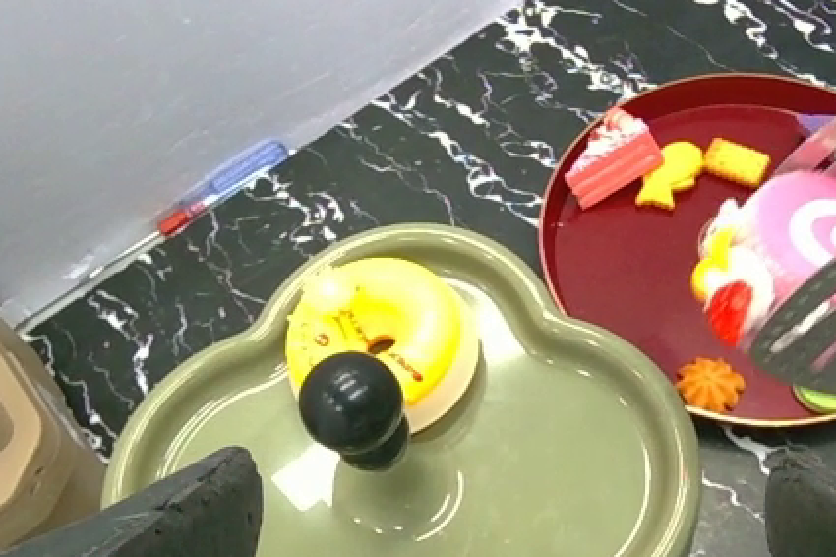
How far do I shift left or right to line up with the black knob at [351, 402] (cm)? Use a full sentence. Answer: Compared with the fingertips, the black knob at [351, 402] sits off to the side by 4.5 cm left.
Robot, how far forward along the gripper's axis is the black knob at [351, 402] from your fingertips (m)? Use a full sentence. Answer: Along the gripper's pointing direction, the black knob at [351, 402] lies ahead of the fingertips by 0.058 m.
